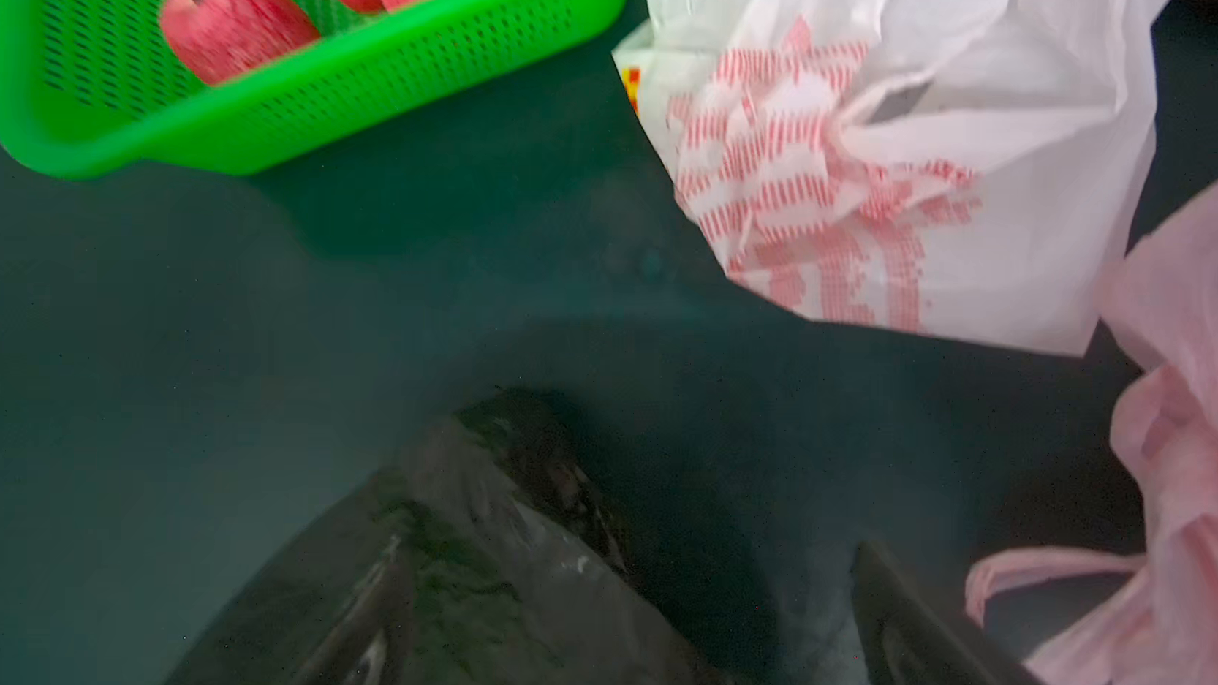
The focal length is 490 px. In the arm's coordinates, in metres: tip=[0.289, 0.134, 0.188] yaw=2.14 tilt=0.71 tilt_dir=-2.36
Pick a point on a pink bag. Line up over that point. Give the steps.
Pink bag: at (1199, 642)
Spot straight below the gripper: (681, 475)
Offset right in the image ≈ 0.136 m
Offset up in the image ≈ -0.022 m
Image right, in the arm's axes = (cos(yaw), sin(yaw)) = (cos(2.14), sin(2.14)) = (-0.539, 0.842)
Image up, in the arm's axes = (-sin(yaw), cos(yaw)) = (-0.842, -0.539)
Move = offset right × image right + offset up × image up = 0.136 × (-0.539, 0.842) + (-0.022) × (-0.842, -0.539) = (-0.055, 0.126) m
Goal = tip + move = (0.289, 0.134) + (-0.055, 0.126) = (0.234, 0.260) m
Length of the move = √((-0.055)² + 0.126²) = 0.137 m
Lined up before the move (within 0.02 m)? 0.137 ≥ 0.02, so no
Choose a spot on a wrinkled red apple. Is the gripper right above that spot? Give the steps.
Wrinkled red apple: at (229, 18)
Spot straight below the gripper: (681, 475)
Offset right in the image ≈ -0.247 m
Offset up in the image ≈ 0.233 m
Image right, in the arm's axes = (cos(yaw), sin(yaw)) = (cos(2.14), sin(2.14)) = (-0.539, 0.842)
Image up, in the arm's axes = (-sin(yaw), cos(yaw)) = (-0.842, -0.539)
Move = offset right × image right + offset up × image up = -0.247 × (-0.539, 0.842) + 0.233 × (-0.842, -0.539) = (-0.063, -0.334) m
Goal = tip + move = (0.289, 0.134) + (-0.063, -0.334) = (0.226, -0.200) m
Length of the move = √((-0.063)² + (-0.334)²) = 0.340 m
Lined up (within 0.02 m)? 0.340 ≥ 0.02, so no
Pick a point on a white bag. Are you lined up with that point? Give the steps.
White bag: at (887, 79)
Spot straight below the gripper: (681, 475)
Offset right in the image ≈ 0.095 m
Offset up in the image ≈ 0.159 m
Image right, in the arm's axes = (cos(yaw), sin(yaw)) = (cos(2.14), sin(2.14)) = (-0.539, 0.842)
Image up, in the arm's axes = (-sin(yaw), cos(yaw)) = (-0.842, -0.539)
Move = offset right × image right + offset up × image up = 0.095 × (-0.539, 0.842) + 0.159 × (-0.842, -0.539) = (-0.185, -0.006) m
Goal = tip + move = (0.289, 0.134) + (-0.185, -0.006) = (0.104, 0.128) m
Length of the move = √((-0.185)² + (-0.006)²) = 0.185 m
Lined up (within 0.02 m)? 0.185 ≥ 0.02, so no
